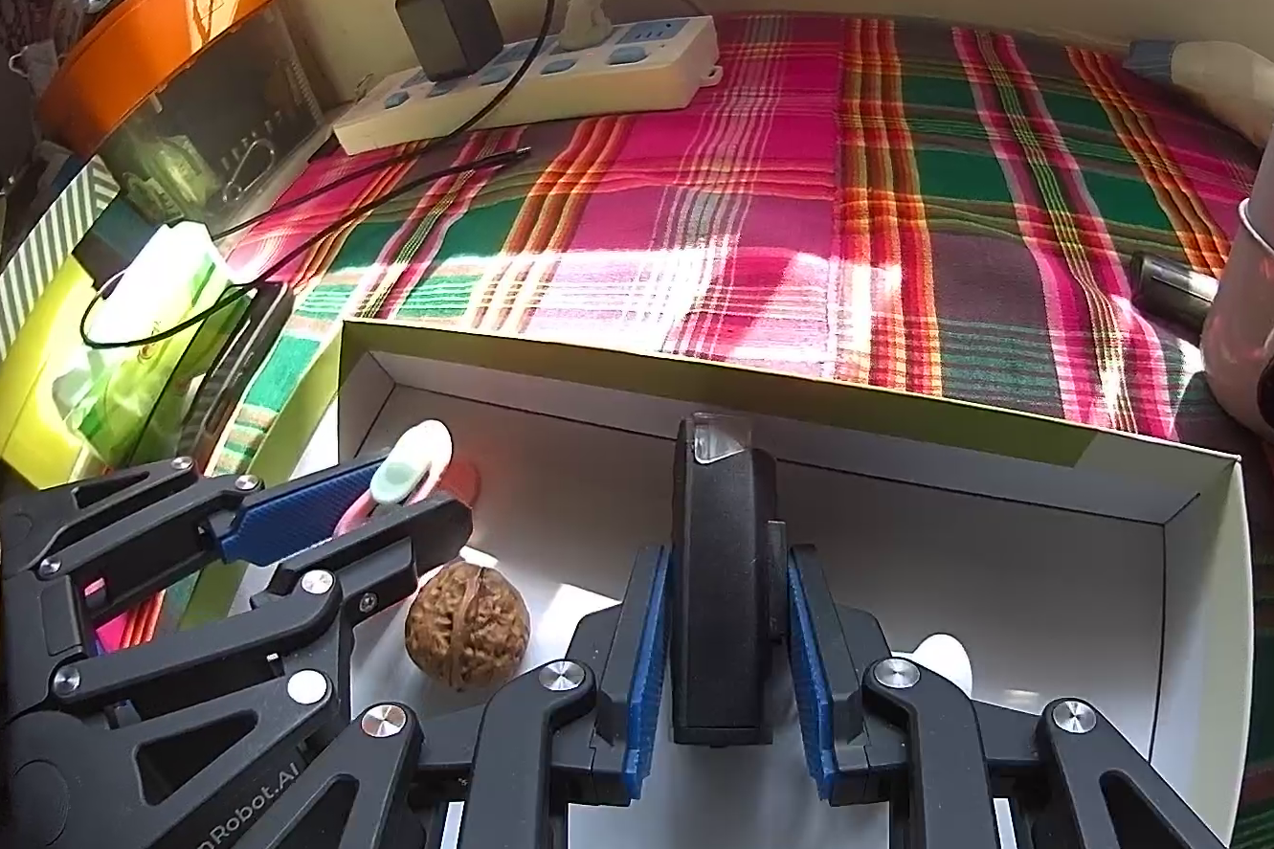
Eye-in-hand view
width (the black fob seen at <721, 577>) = 2.2 cm
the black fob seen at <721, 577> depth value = 10.6 cm
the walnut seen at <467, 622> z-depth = 11.0 cm
